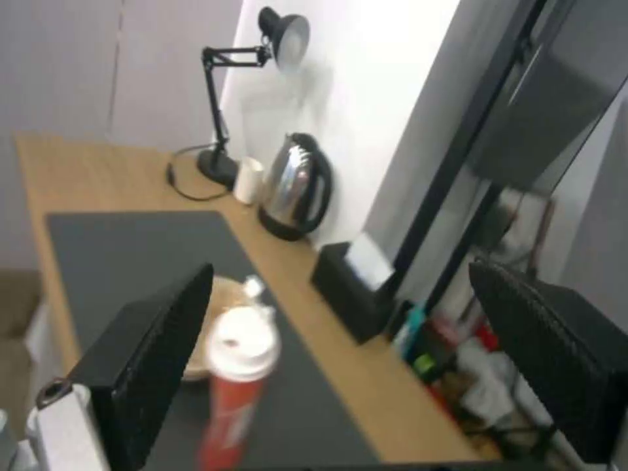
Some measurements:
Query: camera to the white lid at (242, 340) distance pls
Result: approx. 37.4 cm
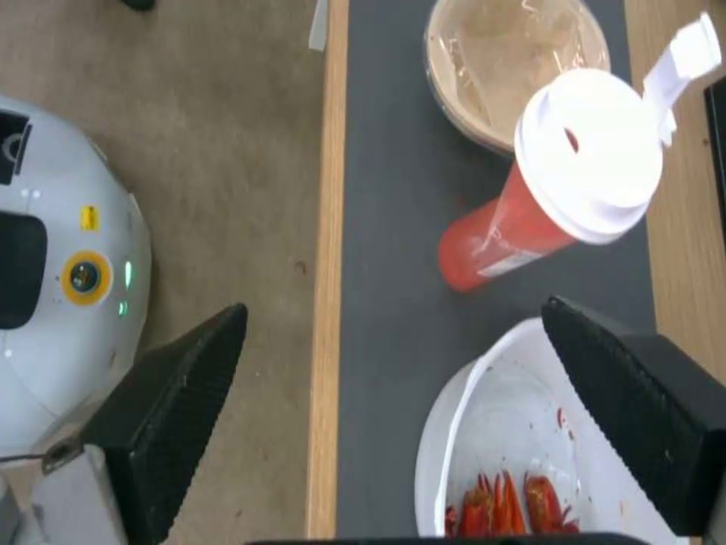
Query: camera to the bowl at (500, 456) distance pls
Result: approx. 37.2 cm
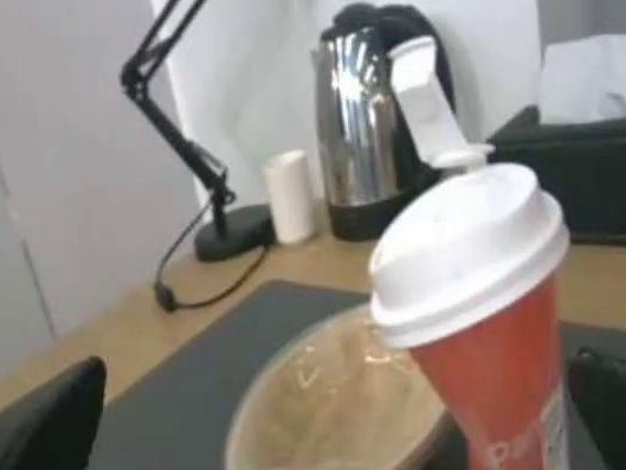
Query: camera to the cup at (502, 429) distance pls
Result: approx. 22.1 cm
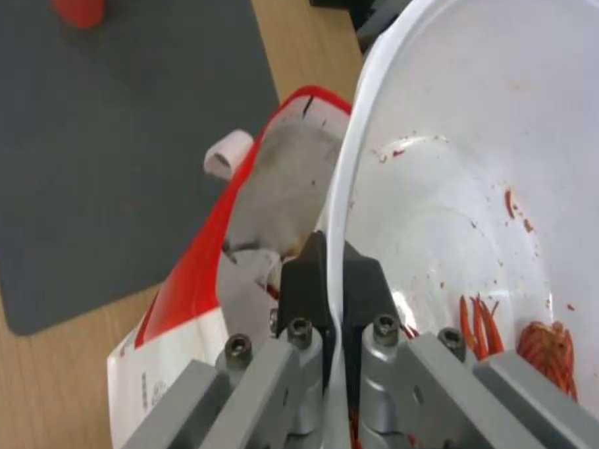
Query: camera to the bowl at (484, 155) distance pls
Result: approx. 19.4 cm
